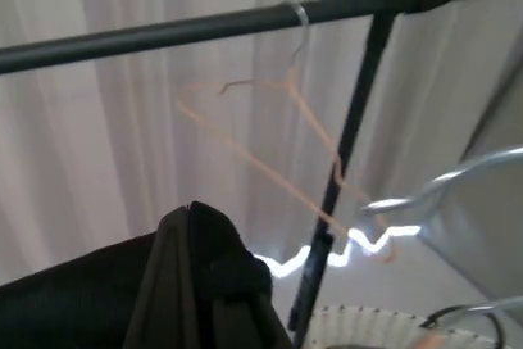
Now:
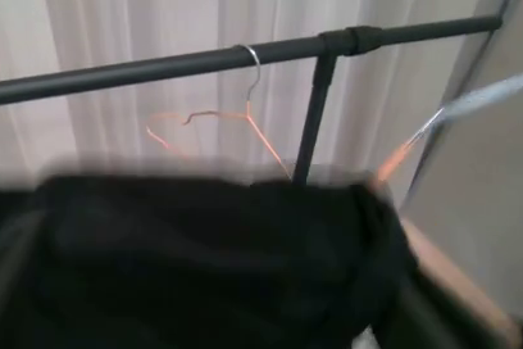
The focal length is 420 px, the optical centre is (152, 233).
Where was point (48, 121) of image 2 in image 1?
[76, 88]
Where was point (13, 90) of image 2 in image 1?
[37, 53]
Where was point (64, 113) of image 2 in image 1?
[93, 80]
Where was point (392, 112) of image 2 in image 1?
[445, 79]
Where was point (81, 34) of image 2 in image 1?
out of view
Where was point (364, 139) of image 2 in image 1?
[411, 109]
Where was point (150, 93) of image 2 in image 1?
[182, 58]
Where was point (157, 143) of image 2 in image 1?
[187, 117]
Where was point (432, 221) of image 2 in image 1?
[481, 199]
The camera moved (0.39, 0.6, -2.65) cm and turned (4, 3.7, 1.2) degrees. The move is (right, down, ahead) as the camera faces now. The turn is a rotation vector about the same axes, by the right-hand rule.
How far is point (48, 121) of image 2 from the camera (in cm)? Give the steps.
Match in image 1: (76, 88)
Lens distortion: small
Without the rotation = (76, 88) rotated by (-4, -3.7, -1.2) degrees = (47, 120)
Disparity in x = 47 − 48 = -1 px, too small to triangulate
Estimated depth ≈ 102.4 cm
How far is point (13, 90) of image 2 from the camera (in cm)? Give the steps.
Match in image 1: (37, 53)
Lens distortion: small
Without the rotation = (37, 53) rotated by (-4, -3.7, -1.2) degrees = (7, 86)
Disparity in x = 7 − 13 = -6 px, too small to triangulate
Estimated depth ≈ 40.4 cm
